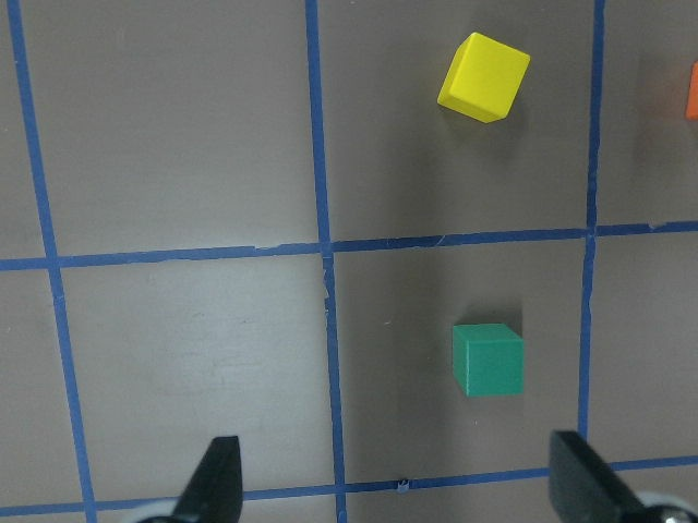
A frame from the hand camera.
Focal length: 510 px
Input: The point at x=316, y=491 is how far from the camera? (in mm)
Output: 493 millimeters
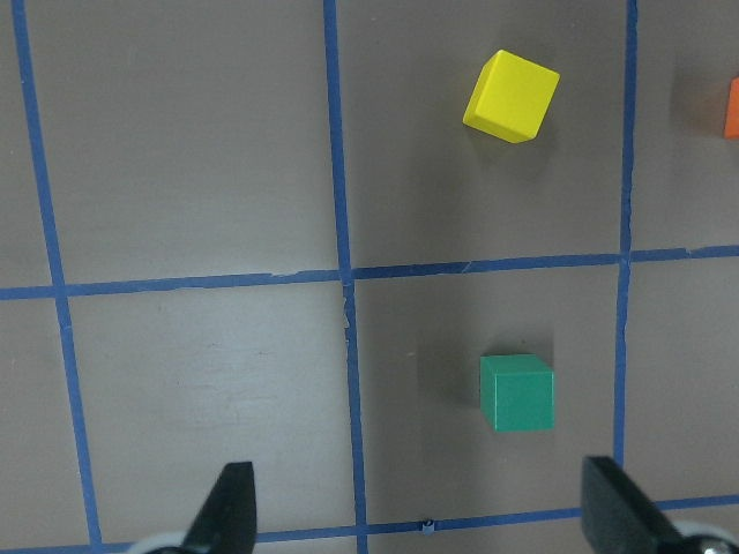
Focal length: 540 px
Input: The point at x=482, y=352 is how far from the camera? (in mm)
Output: 472 millimeters
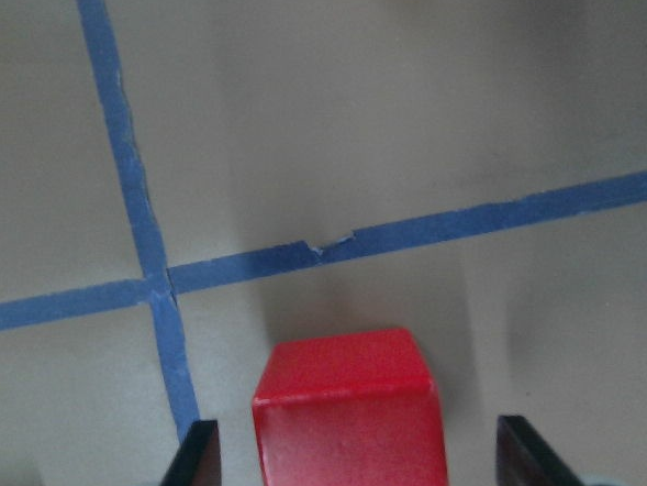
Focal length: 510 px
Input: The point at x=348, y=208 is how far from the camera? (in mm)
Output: 175 millimeters
